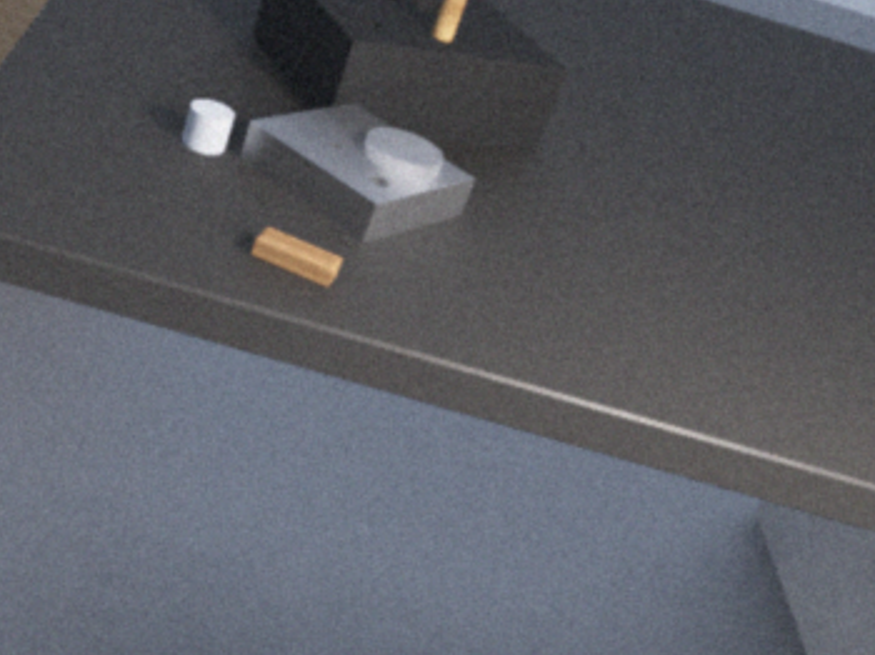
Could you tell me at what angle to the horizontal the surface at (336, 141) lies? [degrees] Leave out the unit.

0

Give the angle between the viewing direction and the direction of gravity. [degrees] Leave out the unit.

62

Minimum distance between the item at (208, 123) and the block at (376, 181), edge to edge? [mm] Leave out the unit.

12

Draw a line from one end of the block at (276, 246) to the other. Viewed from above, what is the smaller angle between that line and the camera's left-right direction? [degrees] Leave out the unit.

13

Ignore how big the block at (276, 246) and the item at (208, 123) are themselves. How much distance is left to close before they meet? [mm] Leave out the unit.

111

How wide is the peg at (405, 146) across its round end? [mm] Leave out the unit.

52

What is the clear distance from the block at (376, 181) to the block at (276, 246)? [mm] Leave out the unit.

54

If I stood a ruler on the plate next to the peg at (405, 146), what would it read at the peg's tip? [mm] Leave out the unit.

10

